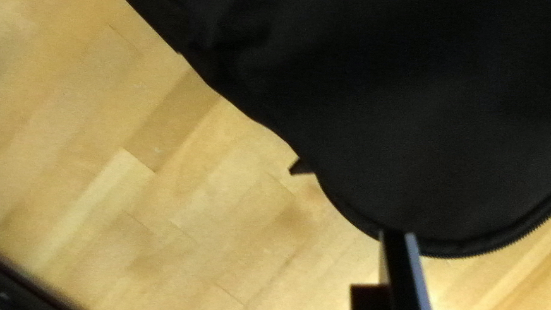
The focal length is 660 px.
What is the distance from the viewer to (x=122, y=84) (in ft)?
1.49

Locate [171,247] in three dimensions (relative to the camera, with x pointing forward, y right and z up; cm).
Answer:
(48.3, -7.4, -6.7)

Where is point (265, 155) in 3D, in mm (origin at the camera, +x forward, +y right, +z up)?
(470, -7, -1)

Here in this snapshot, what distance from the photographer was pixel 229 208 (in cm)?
47.8

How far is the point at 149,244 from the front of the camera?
0.48 metres

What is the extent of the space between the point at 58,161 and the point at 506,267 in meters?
0.34

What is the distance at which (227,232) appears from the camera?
483 mm

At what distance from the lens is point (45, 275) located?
1.580 ft

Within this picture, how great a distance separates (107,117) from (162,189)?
2.39 inches

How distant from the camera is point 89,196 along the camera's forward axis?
470 millimetres

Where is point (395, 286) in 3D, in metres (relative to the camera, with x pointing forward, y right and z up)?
(0.120, 0.022, -0.025)

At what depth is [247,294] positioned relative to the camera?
0.49 m

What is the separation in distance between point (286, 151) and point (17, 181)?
18.3 centimetres

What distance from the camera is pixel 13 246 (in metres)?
0.47

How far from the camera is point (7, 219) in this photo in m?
0.47
